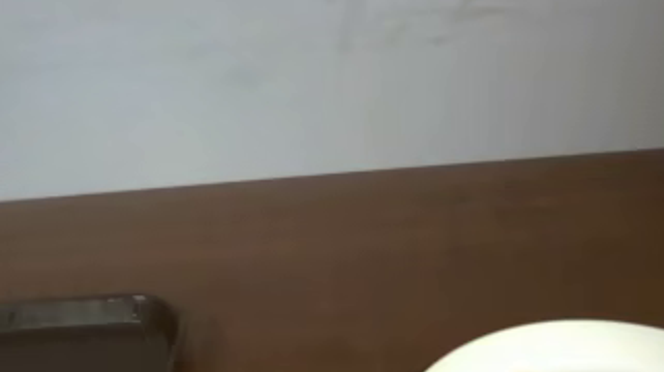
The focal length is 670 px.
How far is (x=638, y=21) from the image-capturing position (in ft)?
1.896

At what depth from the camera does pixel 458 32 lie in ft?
1.909

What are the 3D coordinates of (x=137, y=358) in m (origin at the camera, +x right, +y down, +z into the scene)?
(-0.117, 0.104, 0.392)

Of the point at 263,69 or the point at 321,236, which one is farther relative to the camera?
the point at 263,69

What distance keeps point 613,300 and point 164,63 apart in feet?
1.333

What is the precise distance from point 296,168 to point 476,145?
16.6 centimetres

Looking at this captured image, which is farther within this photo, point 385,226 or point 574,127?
point 574,127

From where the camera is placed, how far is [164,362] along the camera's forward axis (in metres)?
0.386

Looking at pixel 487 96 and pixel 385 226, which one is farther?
pixel 487 96

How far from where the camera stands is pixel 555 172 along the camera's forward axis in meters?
0.596

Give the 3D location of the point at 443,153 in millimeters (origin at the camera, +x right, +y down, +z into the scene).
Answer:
(102, -28, 627)

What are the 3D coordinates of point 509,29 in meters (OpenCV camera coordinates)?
(0.147, -0.129, 0.581)

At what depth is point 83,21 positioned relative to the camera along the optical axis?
22.72 inches

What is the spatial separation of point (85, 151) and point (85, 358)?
28.1cm

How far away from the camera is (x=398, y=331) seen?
0.400m

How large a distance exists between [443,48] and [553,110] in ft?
0.374

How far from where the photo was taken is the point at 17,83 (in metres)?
0.599

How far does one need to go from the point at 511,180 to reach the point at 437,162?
0.244 feet

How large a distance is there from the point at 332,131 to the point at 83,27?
23.2 centimetres

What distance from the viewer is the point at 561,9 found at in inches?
22.59

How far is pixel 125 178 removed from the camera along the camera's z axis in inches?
25.12
